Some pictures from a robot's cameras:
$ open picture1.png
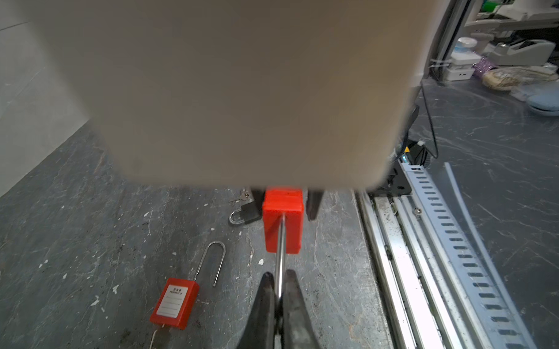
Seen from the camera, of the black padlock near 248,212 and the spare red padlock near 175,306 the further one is the black padlock.
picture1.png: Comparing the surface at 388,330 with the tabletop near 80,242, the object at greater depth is the tabletop near 80,242.
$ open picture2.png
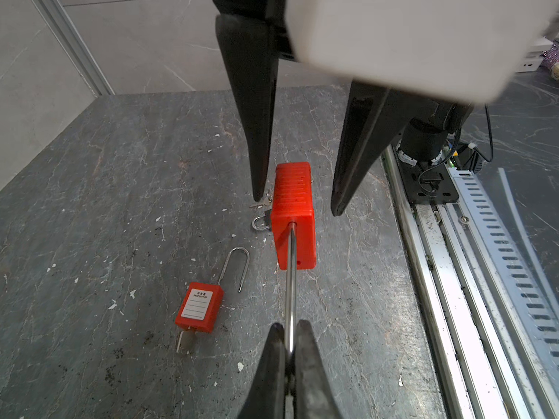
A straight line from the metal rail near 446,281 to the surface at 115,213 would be forty-nine centimetres long.
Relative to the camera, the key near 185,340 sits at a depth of twenty-nine centimetres.
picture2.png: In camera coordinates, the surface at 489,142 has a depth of forty-two centimetres.
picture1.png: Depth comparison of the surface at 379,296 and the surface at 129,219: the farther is the surface at 129,219.
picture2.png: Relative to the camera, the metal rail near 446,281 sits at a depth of twenty-nine centimetres.
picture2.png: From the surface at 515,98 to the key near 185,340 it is seventy-two centimetres.
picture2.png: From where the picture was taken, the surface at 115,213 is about forty-two centimetres away.
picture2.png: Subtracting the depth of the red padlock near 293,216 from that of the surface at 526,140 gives thirty centimetres.
